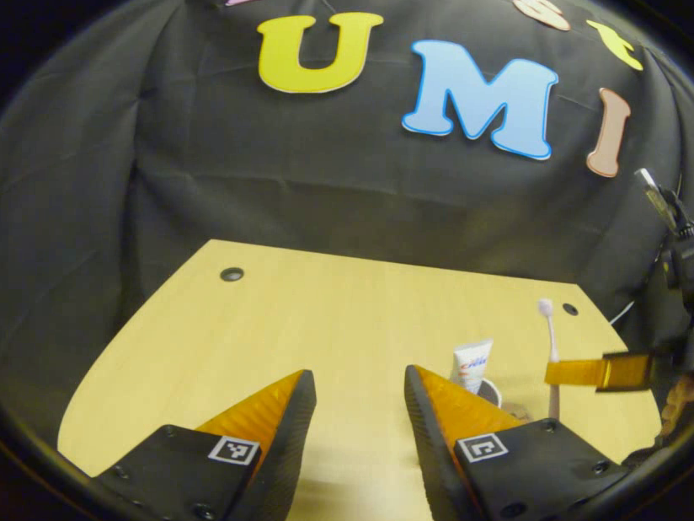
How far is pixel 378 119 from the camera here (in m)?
0.605

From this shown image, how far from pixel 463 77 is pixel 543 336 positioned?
777mm

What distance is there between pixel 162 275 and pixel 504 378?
3.881ft

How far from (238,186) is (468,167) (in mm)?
663

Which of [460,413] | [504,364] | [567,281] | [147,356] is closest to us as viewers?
[460,413]

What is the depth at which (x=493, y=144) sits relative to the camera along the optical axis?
0.583 m

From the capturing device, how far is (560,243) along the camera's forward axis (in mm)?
665

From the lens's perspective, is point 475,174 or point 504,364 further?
point 475,174

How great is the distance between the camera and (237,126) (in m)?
0.641

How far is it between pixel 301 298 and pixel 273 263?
17.6cm

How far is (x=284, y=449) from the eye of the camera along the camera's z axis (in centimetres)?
7.1

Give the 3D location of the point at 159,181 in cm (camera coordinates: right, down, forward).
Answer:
(-66.5, -31.1, 73.4)

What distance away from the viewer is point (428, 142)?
61.5cm

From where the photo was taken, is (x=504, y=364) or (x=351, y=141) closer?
(x=504, y=364)

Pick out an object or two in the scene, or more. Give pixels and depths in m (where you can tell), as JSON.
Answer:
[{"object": "toothpaste", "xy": [473, 365], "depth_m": 0.267}, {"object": "toothbrush", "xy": [546, 308]}]

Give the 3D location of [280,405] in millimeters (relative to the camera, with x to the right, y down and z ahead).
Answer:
(-31, 75, 103)

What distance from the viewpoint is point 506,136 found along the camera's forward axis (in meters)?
0.558

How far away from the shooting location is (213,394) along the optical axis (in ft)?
1.053
